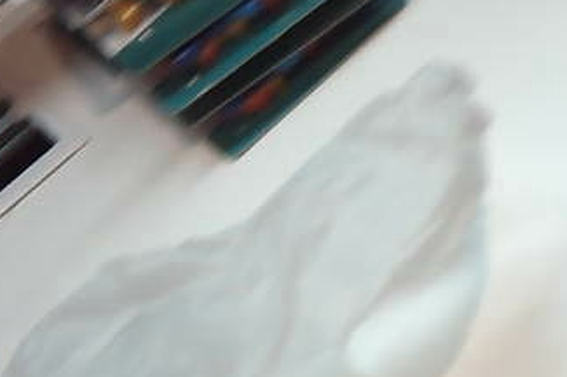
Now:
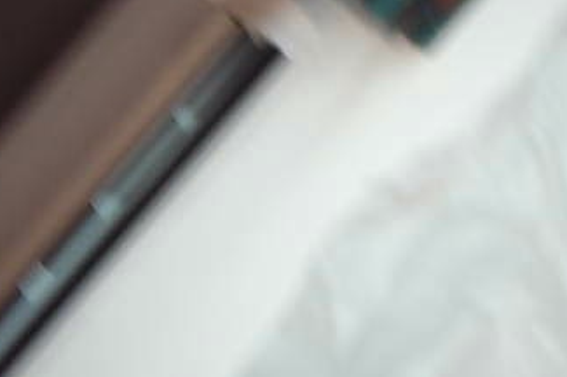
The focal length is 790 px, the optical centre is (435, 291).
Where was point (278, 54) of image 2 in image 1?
[49, 138]
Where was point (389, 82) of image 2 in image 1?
[180, 186]
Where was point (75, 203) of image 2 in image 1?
out of view
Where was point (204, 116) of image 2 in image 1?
out of view
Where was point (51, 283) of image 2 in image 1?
out of view
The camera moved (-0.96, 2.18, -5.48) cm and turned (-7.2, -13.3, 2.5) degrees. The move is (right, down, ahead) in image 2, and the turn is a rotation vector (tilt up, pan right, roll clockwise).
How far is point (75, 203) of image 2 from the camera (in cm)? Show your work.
In image 1: out of view, so can't triangulate
Estimated depth ≈ 54.8 cm
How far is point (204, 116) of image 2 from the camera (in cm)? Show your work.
In image 1: out of view, so can't triangulate
Estimated depth ≈ 51.4 cm
